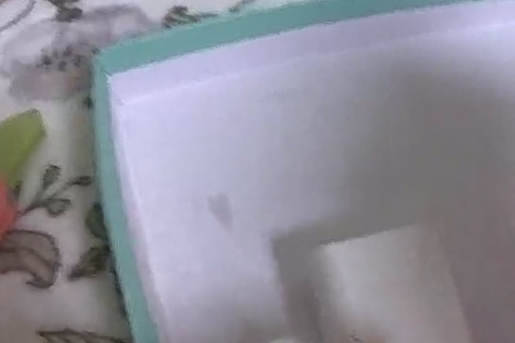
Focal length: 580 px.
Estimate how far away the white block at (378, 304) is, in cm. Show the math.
Real size: about 4.3 cm
Opposite edges: (317, 322), (455, 283)
Apparent size = sqrt((455 - 317)^2 + (322 - 283)^2) = 143 px
Depth = focal length * real size / apparent size = 580 * 4.3 / 143 = 17.4 cm
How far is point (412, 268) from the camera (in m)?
0.17
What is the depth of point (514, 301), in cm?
19.7
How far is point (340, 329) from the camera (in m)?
0.16
